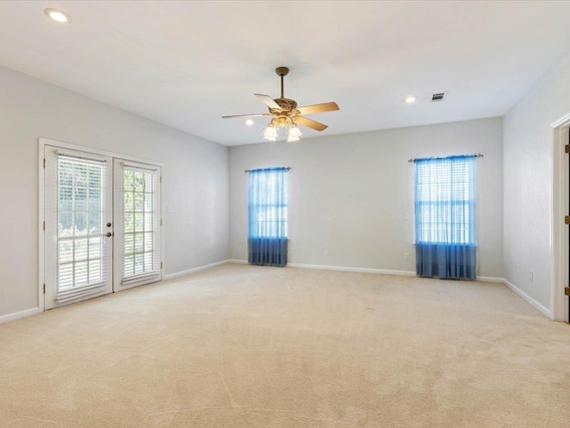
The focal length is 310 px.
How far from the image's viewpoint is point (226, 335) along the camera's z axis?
125 inches

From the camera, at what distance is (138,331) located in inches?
129

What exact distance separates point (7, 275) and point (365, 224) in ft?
18.7

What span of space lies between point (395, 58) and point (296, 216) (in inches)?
163

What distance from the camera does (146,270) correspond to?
5437 millimetres

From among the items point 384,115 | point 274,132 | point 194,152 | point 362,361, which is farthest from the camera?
point 194,152

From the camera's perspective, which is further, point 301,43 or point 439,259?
point 439,259

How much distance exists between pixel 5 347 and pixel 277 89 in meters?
4.11

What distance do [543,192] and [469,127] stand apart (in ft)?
7.40

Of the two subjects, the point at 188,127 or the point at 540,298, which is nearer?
the point at 540,298

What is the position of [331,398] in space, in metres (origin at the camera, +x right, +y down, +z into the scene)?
(0.31, 1.26, 2.09)

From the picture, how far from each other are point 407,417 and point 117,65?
4.29 m

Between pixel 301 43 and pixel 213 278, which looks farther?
pixel 213 278

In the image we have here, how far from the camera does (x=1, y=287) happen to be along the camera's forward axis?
3.52 metres

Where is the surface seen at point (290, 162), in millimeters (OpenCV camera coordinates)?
(115, -1174, 7031)

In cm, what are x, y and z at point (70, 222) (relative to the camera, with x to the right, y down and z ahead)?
(-296, 11, 422)

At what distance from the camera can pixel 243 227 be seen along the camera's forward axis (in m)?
7.53

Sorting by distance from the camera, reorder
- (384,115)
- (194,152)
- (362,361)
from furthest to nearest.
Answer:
(194,152) > (384,115) > (362,361)

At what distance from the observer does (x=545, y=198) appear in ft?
12.4

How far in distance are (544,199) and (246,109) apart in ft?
14.0

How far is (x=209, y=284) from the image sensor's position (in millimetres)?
5412

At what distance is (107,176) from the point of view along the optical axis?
4718 millimetres

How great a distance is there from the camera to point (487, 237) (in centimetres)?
553
